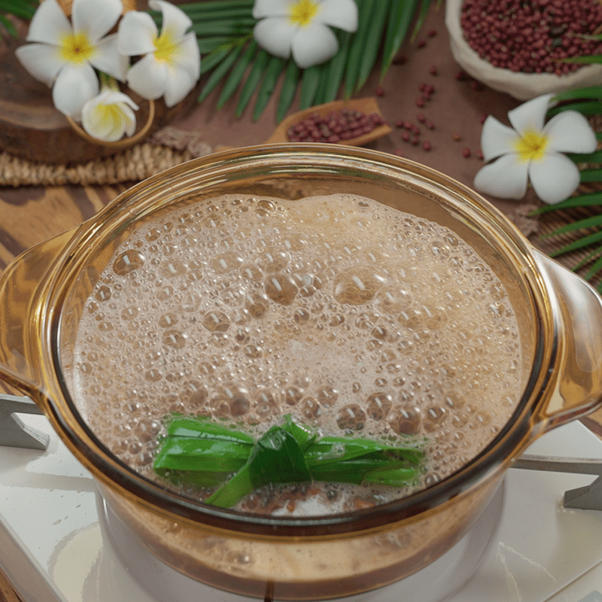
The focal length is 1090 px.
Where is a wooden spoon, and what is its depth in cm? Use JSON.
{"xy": [325, 111], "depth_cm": 70.8}
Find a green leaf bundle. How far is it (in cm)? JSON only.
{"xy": [275, 457], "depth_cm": 43.4}
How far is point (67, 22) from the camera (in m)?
0.685
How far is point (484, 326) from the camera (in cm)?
48.1
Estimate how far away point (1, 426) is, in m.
0.507
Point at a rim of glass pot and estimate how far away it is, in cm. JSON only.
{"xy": [293, 524], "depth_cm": 38.9}
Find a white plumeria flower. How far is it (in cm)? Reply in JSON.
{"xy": [533, 153], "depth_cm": 68.6}
